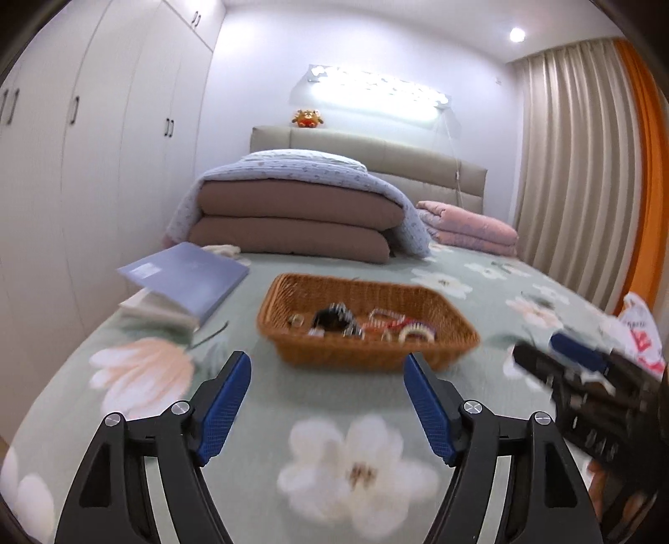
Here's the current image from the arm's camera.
depth check: the headboard @ (368, 155) beyond the floral bedspread @ (259, 473)? True or false?
True
What is the true 3D distance from the headboard @ (368, 155) to the floral bedspread @ (259, 473)? Report lengths in m.
~1.87 m
How far is point (251, 460) from where the picture was taken? Report lengths in m.
~0.18 m
Camera-wise, point (424, 198) or point (155, 179), which is closer?
Point (155, 179)
